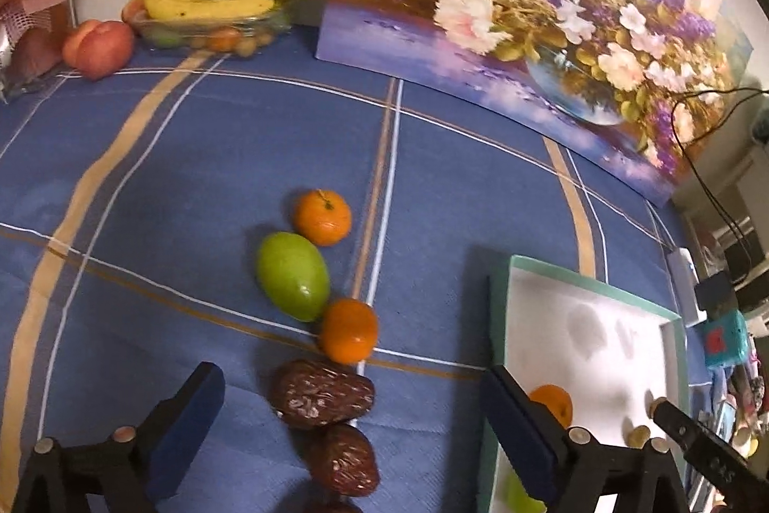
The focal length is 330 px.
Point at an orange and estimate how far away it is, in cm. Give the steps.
Pixel: (350, 323)
Edge pixels: (342, 363), (356, 300)
Size in pixels = sqrt((356 - 342)**2 + (363 - 300)**2) = 65 px
True size ~ 3.4 cm
Distance = focal length * true size / size in pixels = 330 * 3.4 / 65 = 17.3 cm
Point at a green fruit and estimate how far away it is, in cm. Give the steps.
Pixel: (291, 265)
Edge pixels: (258, 254), (329, 294)
Size in pixels = sqrt((329 - 258)**2 + (294 - 254)**2) = 81 px
True size ~ 4.5 cm
Distance = focal length * true size / size in pixels = 330 * 4.5 / 81 = 18.3 cm
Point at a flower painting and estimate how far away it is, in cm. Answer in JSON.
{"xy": [504, 39], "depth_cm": 25.6}
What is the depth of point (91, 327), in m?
0.159
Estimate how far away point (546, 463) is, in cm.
6.0
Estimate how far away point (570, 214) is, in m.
0.273
